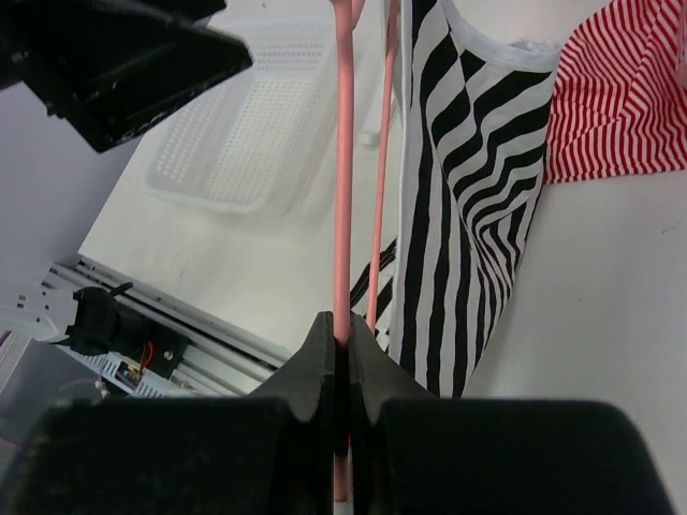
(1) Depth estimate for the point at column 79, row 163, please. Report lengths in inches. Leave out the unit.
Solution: 32.9
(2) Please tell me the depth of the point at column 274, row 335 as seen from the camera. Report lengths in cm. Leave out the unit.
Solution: 60.8
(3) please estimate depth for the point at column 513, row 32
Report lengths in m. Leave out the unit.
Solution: 0.638
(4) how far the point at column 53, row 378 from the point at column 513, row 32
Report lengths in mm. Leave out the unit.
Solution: 964
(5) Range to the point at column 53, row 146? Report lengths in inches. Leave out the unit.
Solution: 30.9
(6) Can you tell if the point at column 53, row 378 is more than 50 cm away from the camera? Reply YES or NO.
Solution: YES
